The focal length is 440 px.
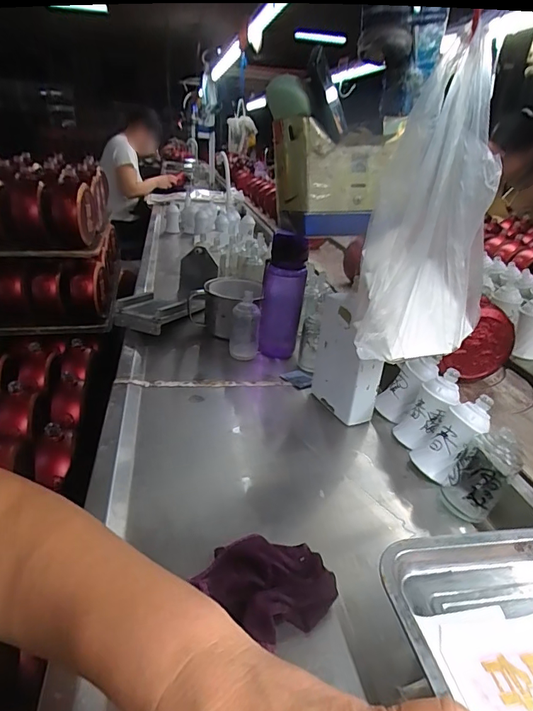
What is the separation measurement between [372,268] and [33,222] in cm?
78.4

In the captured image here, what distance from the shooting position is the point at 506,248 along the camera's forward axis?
1.40m

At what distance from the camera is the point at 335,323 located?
64.4cm

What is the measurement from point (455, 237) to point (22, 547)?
18.81 inches

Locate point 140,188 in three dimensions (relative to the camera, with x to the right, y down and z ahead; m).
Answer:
(-0.652, -0.860, 2.252)

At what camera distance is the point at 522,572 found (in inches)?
14.89

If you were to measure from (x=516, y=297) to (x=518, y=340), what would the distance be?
3.47 inches

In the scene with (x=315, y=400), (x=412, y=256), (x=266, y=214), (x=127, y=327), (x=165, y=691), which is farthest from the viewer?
(x=266, y=214)

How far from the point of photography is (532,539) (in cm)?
39.5

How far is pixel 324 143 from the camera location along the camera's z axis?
20.83 inches

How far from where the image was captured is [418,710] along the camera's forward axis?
166 mm

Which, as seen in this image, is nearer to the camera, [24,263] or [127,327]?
[127,327]

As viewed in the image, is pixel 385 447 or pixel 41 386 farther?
pixel 41 386

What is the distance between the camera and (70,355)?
93.2 cm

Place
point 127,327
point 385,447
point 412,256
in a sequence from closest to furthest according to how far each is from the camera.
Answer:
point 412,256
point 385,447
point 127,327

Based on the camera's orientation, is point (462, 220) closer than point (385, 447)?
Yes

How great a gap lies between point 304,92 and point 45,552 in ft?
1.78

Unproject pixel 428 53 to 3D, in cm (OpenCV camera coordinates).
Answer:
(20.4, -38.0, 55.0)

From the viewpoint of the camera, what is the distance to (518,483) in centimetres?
49.9

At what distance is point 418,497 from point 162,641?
0.42m

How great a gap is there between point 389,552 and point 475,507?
7.87 inches

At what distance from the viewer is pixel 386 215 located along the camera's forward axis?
0.49m

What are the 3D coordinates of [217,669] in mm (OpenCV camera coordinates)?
(-20, 127, 177)
